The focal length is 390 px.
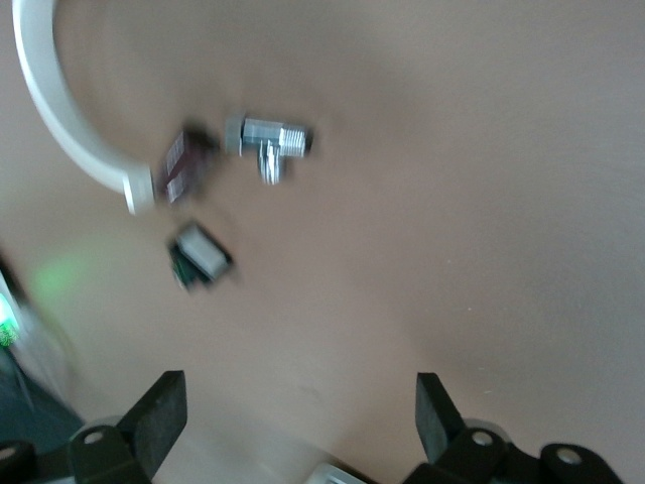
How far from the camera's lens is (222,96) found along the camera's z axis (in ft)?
0.891

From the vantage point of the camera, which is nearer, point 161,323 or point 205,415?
point 161,323

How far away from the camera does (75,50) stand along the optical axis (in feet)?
0.977

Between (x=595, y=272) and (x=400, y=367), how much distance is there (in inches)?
6.60

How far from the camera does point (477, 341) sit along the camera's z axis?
29.7cm

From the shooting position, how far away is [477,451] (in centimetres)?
9.9

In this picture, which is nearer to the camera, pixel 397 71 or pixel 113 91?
pixel 397 71

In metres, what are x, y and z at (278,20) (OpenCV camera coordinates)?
(-0.028, -0.136, 0.234)

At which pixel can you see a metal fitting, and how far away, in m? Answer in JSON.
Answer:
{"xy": [267, 141], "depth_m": 0.256}

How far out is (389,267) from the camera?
292mm

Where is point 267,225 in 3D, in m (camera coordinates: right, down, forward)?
(-0.047, -0.017, 0.314)

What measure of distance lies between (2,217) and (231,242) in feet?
1.034

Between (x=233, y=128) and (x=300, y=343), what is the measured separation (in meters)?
0.207

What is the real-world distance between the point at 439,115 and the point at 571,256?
12.0 centimetres

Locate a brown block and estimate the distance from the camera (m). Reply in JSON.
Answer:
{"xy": [183, 162], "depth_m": 0.283}

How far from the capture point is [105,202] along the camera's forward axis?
1.220ft

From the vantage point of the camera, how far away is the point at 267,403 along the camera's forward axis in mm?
441

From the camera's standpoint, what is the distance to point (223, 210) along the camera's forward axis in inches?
12.71

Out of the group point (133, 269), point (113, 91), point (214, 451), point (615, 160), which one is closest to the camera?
point (615, 160)
